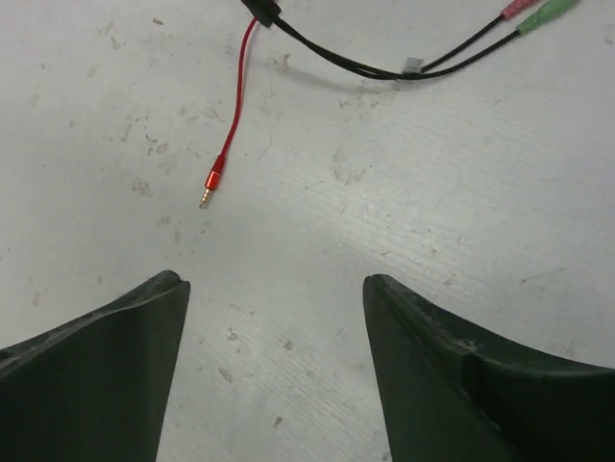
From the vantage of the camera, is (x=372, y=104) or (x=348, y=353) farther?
(x=372, y=104)

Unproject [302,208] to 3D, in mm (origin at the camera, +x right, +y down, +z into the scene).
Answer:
(-4, -14, 261)

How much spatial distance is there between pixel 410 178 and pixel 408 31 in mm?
96

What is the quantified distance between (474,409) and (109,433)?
68 millimetres

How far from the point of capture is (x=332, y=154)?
0.262 m

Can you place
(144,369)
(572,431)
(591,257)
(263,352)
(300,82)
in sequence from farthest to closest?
1. (300,82)
2. (263,352)
3. (591,257)
4. (144,369)
5. (572,431)

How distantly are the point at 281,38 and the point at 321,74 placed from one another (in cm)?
4.5

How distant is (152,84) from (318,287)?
20.8 cm

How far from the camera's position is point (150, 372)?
0.104m

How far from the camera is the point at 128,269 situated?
11.45 inches

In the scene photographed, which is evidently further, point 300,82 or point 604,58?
point 300,82

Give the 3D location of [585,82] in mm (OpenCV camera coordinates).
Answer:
(147, -79, 228)

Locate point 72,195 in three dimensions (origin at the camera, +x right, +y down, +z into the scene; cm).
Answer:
(-18.8, -2.8, 32.1)

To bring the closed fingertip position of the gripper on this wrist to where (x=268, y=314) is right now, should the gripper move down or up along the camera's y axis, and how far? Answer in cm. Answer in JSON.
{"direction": "down", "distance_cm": 3.3}

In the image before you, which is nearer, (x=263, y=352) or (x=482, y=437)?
(x=482, y=437)

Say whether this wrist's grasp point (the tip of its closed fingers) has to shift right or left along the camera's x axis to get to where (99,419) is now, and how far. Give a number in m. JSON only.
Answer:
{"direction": "left", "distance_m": 0.026}

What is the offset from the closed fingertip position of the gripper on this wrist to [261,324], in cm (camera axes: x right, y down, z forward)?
(-1.6, 3.9, 10.4)

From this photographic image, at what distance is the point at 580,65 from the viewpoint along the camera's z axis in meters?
0.230

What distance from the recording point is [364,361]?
0.761ft

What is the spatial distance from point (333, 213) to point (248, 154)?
73 millimetres

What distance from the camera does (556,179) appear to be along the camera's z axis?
0.731ft

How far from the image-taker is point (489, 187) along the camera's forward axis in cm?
23.1

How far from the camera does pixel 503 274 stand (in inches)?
8.70

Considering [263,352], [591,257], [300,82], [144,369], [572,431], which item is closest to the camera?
[572,431]

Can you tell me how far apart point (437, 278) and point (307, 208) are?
86 millimetres

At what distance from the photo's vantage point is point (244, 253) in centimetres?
26.6

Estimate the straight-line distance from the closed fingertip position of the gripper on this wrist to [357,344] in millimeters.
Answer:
105
